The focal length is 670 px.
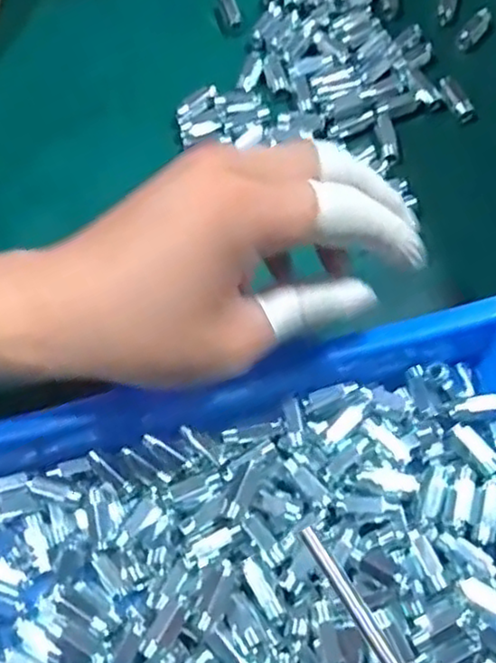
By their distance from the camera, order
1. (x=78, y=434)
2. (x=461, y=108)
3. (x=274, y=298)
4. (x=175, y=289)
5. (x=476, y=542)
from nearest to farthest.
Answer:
(x=175, y=289) < (x=274, y=298) < (x=476, y=542) < (x=78, y=434) < (x=461, y=108)

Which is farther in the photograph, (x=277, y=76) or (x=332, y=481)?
(x=277, y=76)

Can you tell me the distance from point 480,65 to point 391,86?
58 millimetres

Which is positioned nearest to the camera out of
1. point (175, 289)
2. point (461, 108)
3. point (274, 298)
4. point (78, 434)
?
point (175, 289)

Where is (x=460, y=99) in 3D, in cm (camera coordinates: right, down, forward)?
(12.6, -13.6, 40.7)

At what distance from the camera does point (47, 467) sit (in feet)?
1.05

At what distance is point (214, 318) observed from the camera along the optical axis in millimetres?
239

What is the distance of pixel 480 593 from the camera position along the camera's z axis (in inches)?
10.93

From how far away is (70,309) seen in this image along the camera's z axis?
234 millimetres

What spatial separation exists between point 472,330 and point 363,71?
19.1cm

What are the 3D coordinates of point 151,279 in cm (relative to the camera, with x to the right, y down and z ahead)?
(-3.2, -1.7, 23.0)

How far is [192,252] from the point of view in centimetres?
23.1

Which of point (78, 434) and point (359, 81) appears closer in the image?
point (78, 434)

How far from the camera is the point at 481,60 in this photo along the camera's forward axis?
422mm

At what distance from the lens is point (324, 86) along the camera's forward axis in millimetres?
415

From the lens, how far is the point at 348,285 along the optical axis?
10.47 inches

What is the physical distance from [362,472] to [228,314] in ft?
0.36

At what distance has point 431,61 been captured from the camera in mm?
423

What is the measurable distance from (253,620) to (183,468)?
7.3 centimetres

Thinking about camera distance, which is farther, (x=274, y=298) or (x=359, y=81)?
(x=359, y=81)

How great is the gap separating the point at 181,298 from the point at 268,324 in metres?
0.04

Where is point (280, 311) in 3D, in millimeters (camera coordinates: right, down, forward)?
(13, -7, 258)

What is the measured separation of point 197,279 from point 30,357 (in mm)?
68
